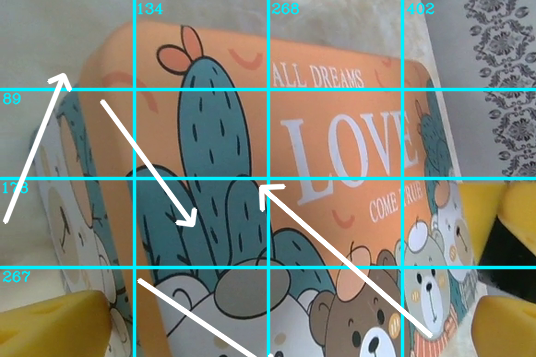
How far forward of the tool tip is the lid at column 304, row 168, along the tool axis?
1.0 inches
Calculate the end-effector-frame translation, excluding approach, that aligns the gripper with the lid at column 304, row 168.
Right: 0.1 inches; up: 1.2 inches
